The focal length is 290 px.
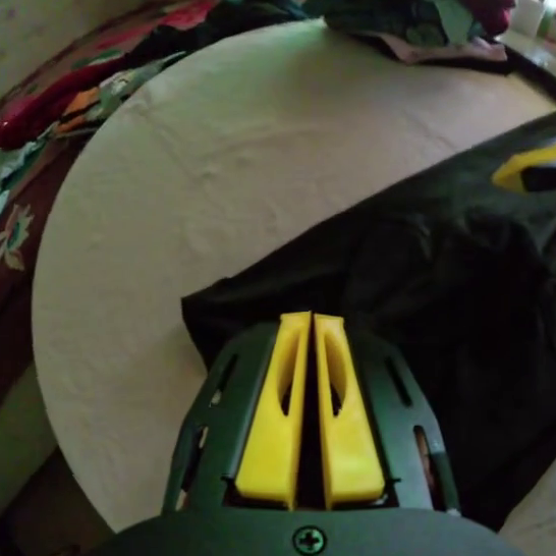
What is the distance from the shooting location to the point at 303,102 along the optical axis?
370mm

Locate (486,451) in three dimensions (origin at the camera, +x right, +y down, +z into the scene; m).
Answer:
(0.163, 0.134, 0.158)

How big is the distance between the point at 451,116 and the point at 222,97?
0.345 meters

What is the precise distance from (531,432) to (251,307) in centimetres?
26.8

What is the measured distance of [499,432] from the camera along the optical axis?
0.535 feet

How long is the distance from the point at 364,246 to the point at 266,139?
191 millimetres

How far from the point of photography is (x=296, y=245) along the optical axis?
0.257 m

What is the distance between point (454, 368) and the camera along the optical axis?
195mm

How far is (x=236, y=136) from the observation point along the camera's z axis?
0.345 m

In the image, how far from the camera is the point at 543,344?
189 millimetres

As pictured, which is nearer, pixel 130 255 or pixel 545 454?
pixel 545 454

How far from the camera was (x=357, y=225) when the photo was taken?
0.871 feet

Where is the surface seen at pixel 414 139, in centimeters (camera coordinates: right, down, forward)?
(16.9, -18.5, 32.1)

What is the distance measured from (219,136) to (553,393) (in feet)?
1.541

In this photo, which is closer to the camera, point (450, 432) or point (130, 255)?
point (450, 432)

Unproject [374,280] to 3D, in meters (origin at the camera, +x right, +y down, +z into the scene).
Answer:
(0.083, 0.001, 0.238)

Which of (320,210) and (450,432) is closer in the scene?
(450,432)

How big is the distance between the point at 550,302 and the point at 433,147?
0.234 m

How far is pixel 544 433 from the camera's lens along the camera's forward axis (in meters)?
0.152

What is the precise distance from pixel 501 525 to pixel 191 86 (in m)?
0.701

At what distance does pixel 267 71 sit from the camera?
0.426 metres
